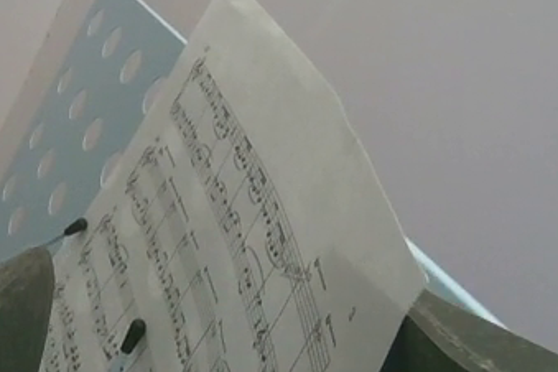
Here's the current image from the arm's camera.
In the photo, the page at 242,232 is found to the right of the gripper.
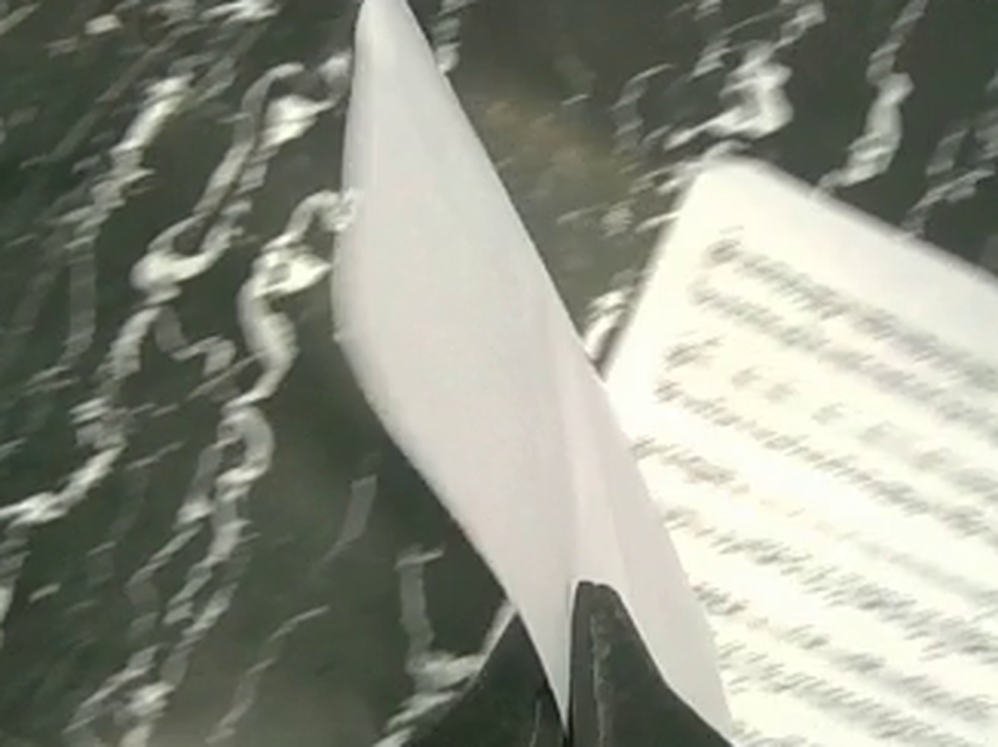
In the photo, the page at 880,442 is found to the right of the gripper.
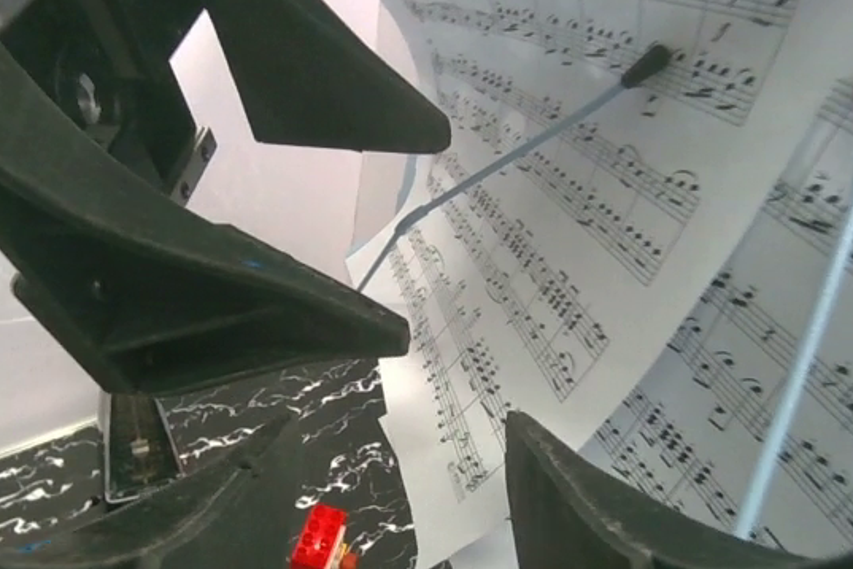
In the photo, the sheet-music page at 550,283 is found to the right of the gripper.
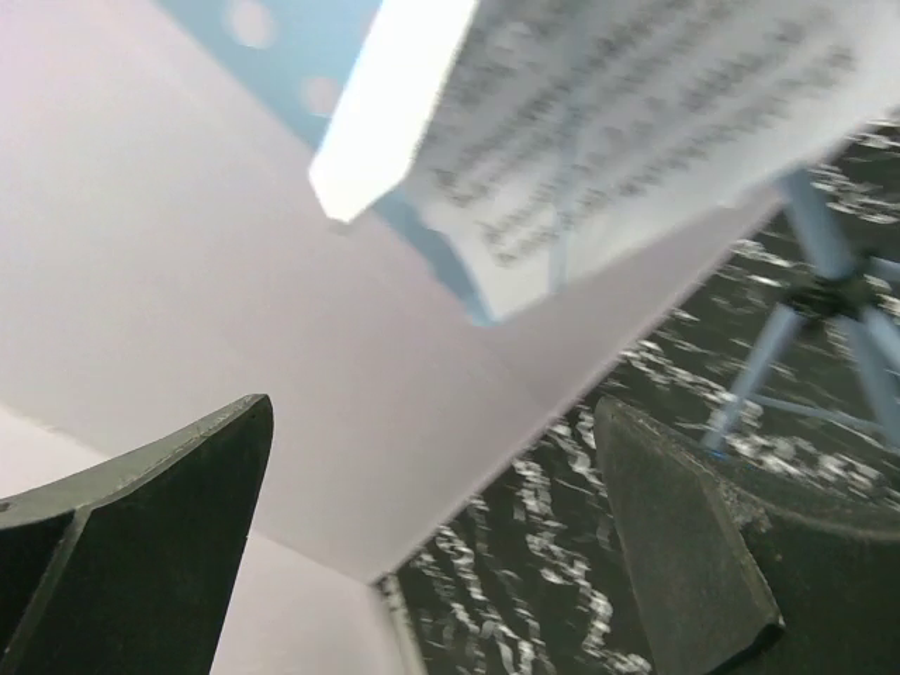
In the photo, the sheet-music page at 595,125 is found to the right of the gripper.
